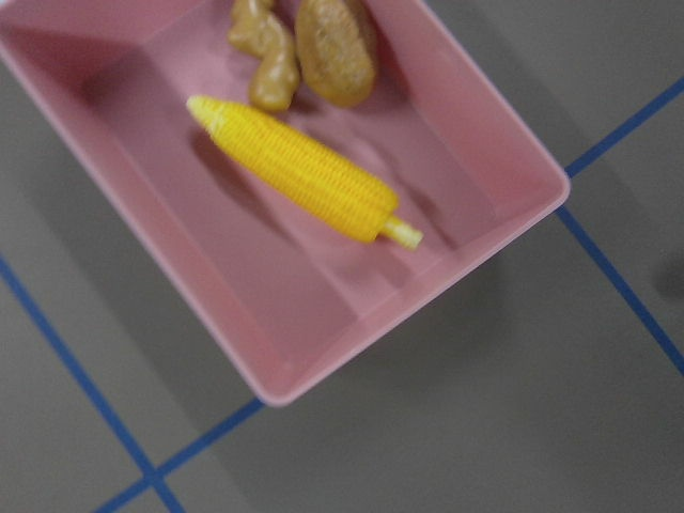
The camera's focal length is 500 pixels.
**Question:** Looking at this picture, how long is the corn? Round it.
**Answer:** Roughly 21 cm.

**Question:** Depth of the corn from the viewer? Round it.
**Answer:** Roughly 37 cm.

**Question:** Determine whether the corn is narrower than 2 cm.
**Answer:** No.

